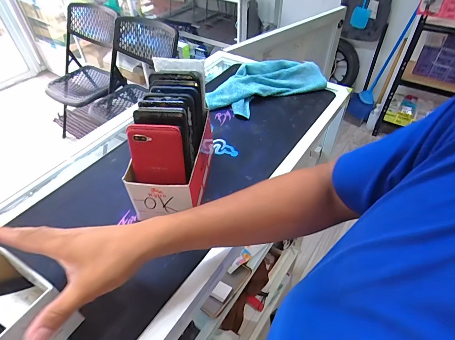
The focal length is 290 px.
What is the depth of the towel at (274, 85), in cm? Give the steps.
Edge pixels: (207, 107), (317, 64)
Physical span ~ 27.9 cm
Span in pixels = sqrt((317 - 207)**2 + (107 - 64)**2) = 118 px
Depth = focal length * physical span / span in pixels = 290 * 27.9 / 118 = 68.6 cm
